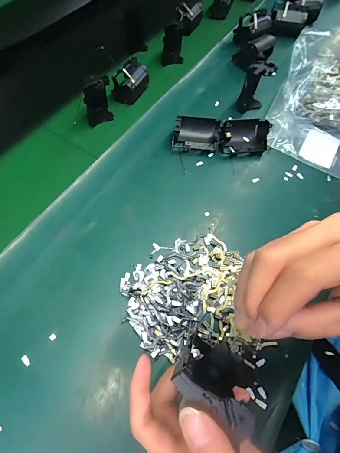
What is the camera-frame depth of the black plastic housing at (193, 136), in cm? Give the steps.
Opposite edges: (172, 135), (220, 135)
True size across the line of sight ≈ 7.6 cm
Size in the image = 220 - 172 = 48 px
Focal length ≈ 270 px
Depth = focal length × true size / size in the image = 270 × 7.6 / 48 = 42.8 cm
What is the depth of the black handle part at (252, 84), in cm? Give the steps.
Opposite edges: (266, 61), (242, 113)
True size across the line of sight ≈ 9.6 cm
Size in the image = √((266 - 242)² + (113 - 61)²) = 57 px
Depth = focal length × true size / size in the image = 270 × 9.6 / 57 = 45.5 cm
